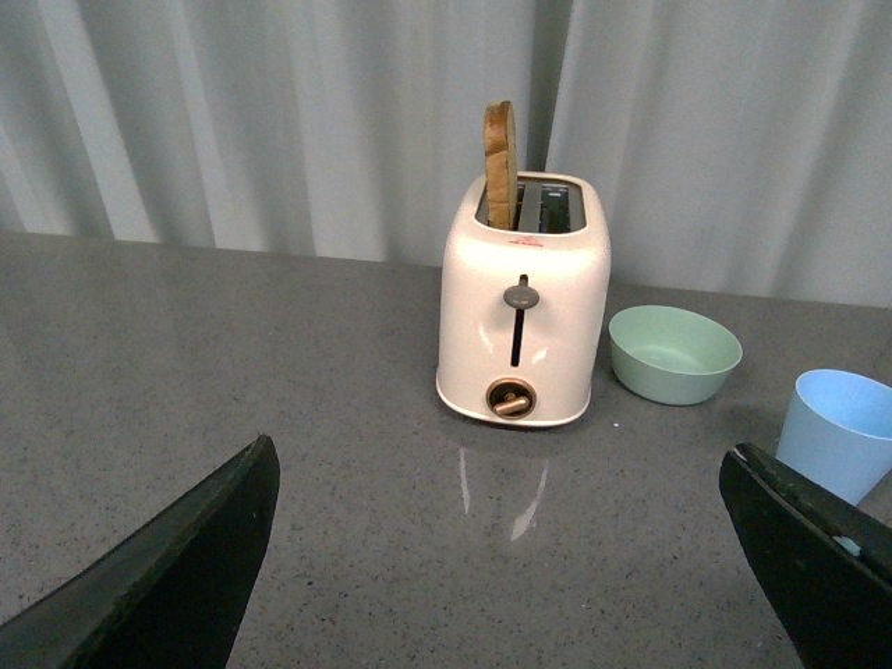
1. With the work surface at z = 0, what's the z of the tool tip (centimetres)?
23.6
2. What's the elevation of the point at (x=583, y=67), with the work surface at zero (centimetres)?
25.2
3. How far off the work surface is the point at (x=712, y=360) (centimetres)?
1.6
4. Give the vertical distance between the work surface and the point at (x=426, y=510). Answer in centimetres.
0.0
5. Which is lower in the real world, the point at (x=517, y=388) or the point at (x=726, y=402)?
point at (x=726, y=402)
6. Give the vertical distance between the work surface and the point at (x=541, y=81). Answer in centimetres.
23.5
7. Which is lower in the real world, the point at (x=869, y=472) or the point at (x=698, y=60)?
point at (x=869, y=472)
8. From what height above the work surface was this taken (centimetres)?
30.8
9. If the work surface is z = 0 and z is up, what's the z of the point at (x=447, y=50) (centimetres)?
26.5
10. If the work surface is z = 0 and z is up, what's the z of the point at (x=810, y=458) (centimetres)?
3.9
